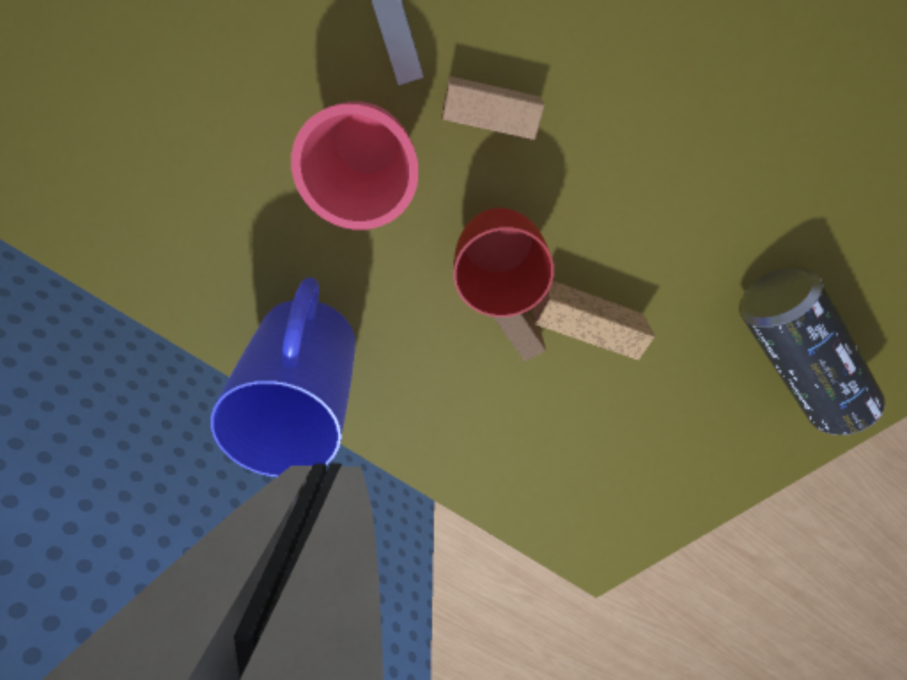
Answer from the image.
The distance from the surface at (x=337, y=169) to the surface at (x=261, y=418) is 18.1 cm.
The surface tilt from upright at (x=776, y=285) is 0°.
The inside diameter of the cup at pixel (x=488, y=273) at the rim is 5.8 cm.
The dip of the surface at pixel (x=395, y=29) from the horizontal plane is 0°.
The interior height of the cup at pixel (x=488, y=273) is 4.7 cm.
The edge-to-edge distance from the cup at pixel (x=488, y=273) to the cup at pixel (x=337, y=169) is 4.1 cm.
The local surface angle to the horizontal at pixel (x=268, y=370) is 89°.
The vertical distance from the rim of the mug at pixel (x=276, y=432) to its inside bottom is 9.4 cm.
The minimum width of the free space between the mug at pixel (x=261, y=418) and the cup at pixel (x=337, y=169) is 4.7 cm.
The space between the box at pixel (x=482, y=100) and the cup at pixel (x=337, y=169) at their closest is 2.2 cm.
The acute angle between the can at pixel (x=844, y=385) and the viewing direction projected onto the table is 39°.
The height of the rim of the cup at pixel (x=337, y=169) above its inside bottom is 5.2 cm.
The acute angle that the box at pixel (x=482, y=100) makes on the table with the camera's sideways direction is 12°.
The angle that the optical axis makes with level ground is 56°.
